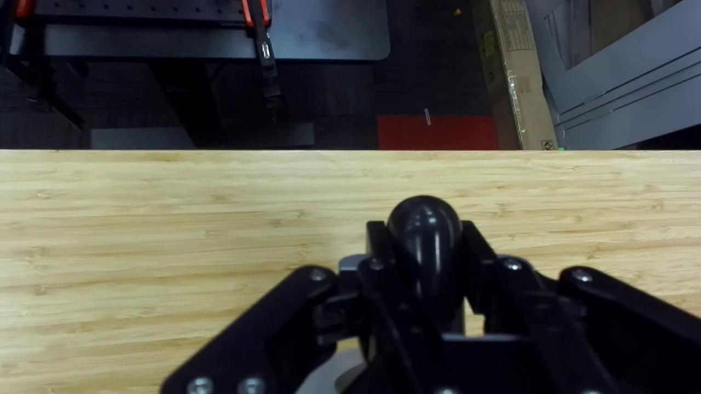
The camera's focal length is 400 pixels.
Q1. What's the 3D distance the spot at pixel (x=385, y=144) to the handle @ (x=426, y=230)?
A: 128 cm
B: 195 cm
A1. A

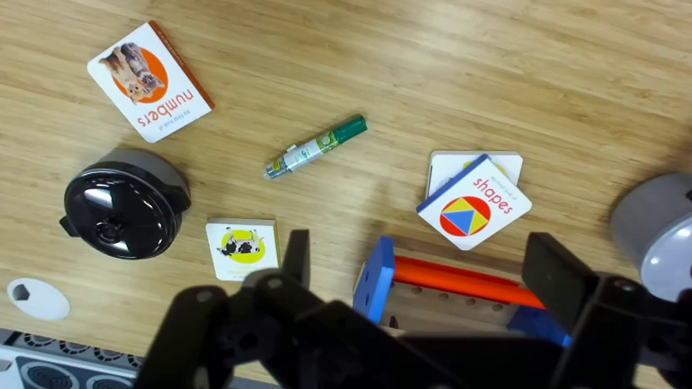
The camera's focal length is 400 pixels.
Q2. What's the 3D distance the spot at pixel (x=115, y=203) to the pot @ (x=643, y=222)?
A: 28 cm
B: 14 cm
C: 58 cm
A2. C

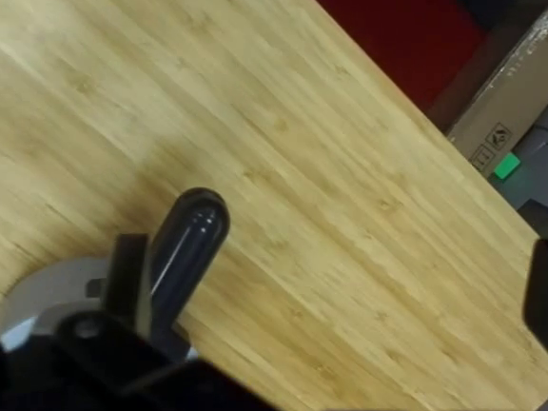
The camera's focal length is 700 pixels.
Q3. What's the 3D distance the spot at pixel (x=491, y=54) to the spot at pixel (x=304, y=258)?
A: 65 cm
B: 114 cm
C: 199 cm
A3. B

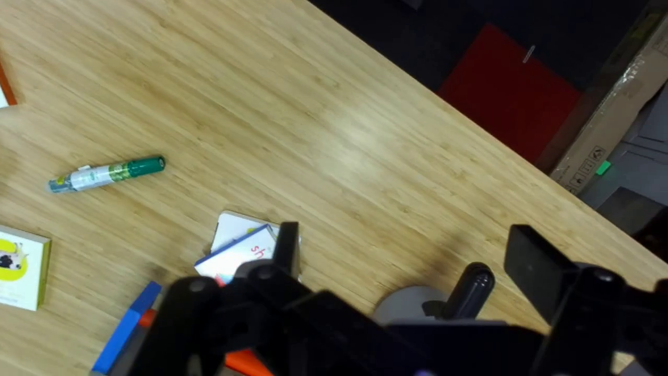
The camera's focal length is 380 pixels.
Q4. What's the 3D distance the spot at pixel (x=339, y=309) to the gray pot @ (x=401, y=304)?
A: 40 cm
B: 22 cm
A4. A

